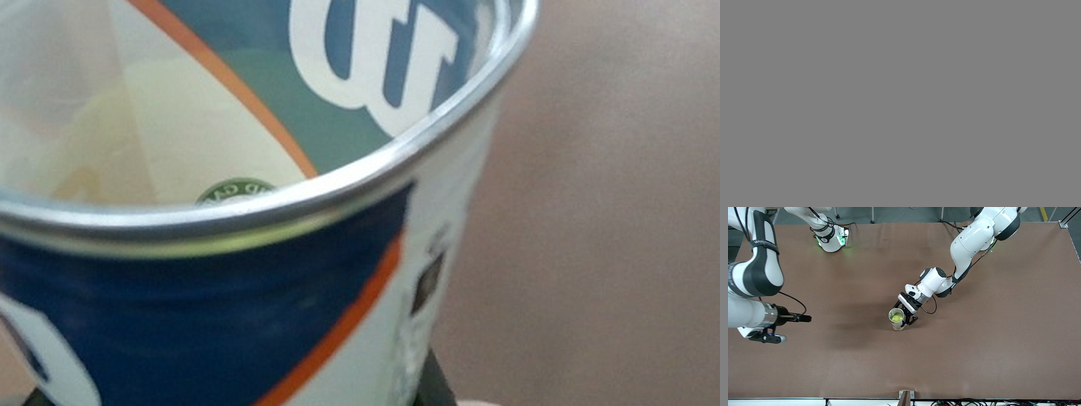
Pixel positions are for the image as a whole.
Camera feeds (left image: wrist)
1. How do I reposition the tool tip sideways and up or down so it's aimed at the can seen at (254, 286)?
right by 0.006 m / up by 0.055 m
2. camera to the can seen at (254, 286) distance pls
0.069 m
